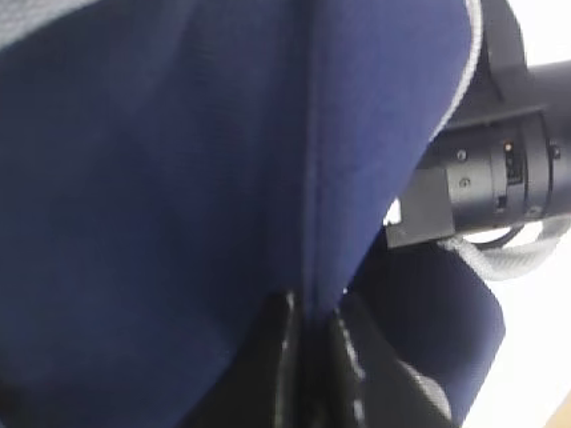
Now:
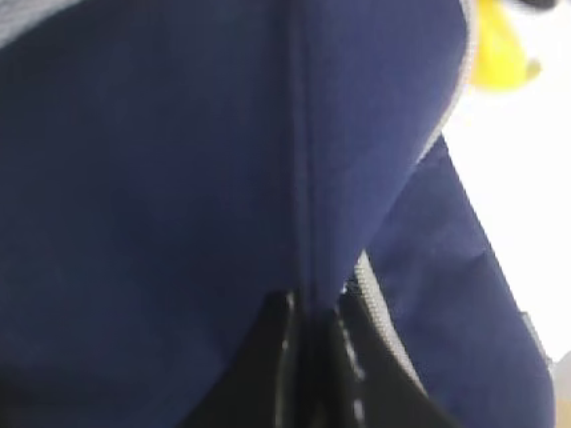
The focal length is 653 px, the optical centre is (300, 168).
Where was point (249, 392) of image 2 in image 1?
on the gripper
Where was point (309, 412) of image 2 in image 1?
on the gripper
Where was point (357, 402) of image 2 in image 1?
on the gripper
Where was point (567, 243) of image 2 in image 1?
out of view
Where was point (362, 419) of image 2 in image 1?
on the gripper
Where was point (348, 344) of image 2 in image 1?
on the gripper
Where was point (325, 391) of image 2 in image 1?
on the gripper
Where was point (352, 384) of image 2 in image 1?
on the gripper
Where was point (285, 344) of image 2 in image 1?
on the gripper
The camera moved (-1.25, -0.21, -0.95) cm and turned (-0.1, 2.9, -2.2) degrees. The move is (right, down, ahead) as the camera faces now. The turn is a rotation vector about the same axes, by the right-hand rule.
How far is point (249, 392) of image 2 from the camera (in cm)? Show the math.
Same point in image 1: it moves with the camera, so can't triangulate
Estimated depth ≈ 8.3 cm
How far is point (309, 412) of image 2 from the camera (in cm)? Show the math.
Same point in image 1: it moves with the camera, so can't triangulate
Estimated depth ≈ 10.2 cm
